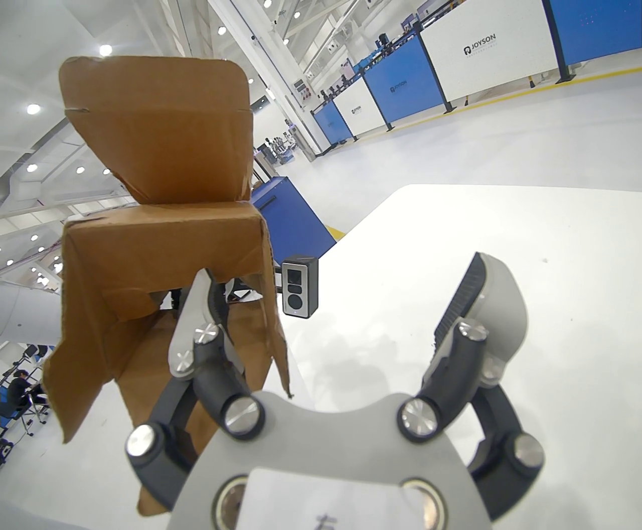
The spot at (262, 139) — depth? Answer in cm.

About 614.2 cm.

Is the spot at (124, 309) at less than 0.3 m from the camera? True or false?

true

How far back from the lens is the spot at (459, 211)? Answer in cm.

I'd estimate 55.4 cm.

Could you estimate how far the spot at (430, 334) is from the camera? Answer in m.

About 0.373 m.

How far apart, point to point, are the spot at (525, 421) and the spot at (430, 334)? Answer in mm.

Just about 152 mm.

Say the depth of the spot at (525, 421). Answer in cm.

Approximately 23.7 cm.

